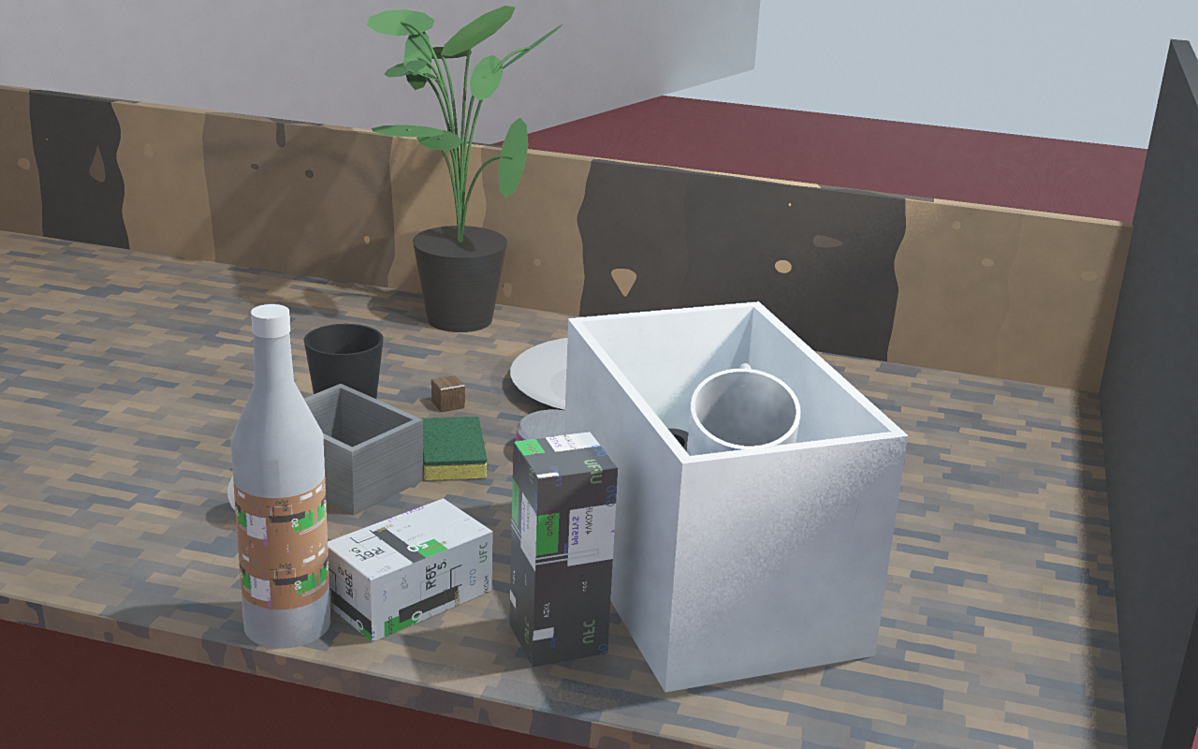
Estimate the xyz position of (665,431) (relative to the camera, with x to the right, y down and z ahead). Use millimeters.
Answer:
(55, 46, 1187)

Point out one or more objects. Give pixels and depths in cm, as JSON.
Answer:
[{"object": "bottle", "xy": [280, 498], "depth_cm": 120.1}]

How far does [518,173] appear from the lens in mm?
1800

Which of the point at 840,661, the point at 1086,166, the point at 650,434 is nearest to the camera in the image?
the point at 650,434

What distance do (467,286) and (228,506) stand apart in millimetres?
508

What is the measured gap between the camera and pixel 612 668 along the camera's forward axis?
125.6 centimetres

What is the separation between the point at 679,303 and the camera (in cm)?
192.7

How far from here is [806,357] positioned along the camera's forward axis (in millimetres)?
1343

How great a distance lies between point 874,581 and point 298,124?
3.612 ft

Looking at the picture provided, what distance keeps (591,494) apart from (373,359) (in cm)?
47.7

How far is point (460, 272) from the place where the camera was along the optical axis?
1855 mm

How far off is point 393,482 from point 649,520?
378 millimetres

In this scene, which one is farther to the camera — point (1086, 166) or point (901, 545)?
point (1086, 166)

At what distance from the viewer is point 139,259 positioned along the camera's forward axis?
2.095m

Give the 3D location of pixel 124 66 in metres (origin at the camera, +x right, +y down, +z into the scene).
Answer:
(-1.267, -0.822, 3.880)

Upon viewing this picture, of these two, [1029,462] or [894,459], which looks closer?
[894,459]

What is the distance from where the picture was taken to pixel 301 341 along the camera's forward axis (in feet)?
6.098

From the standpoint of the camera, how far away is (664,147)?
521.4 cm
